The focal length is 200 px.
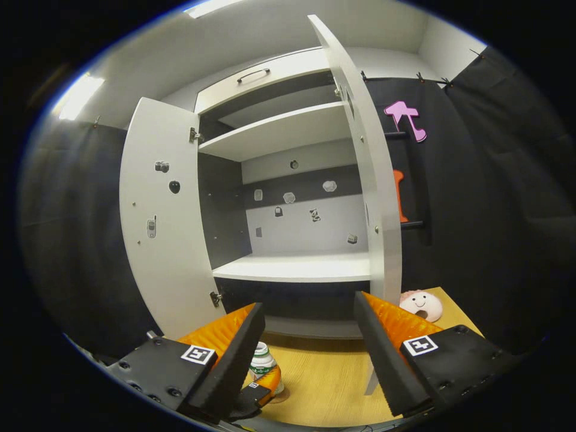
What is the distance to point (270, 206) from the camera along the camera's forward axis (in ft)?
2.29

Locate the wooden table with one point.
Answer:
(330, 384)

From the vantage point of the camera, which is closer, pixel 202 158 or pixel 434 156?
pixel 202 158

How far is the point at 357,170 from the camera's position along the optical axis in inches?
22.52

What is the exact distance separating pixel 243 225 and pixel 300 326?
1.465 feet

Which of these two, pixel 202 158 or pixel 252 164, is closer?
pixel 202 158

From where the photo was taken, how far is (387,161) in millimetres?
142

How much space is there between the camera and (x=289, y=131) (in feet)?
1.59

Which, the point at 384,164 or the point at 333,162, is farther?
the point at 333,162

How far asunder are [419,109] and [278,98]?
0.72m

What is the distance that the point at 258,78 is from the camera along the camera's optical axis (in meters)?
0.41

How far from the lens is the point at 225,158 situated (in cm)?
63.3

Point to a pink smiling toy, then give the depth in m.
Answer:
(422, 305), 0.486 m

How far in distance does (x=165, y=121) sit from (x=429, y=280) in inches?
48.62

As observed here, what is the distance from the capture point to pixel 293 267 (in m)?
0.48

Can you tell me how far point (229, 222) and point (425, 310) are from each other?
0.78 meters

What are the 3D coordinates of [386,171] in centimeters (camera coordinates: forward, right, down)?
(14.3, 8.2, -4.4)

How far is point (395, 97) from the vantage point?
2.249 ft

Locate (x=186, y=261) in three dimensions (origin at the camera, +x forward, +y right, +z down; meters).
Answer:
(0.426, -0.261, 0.128)
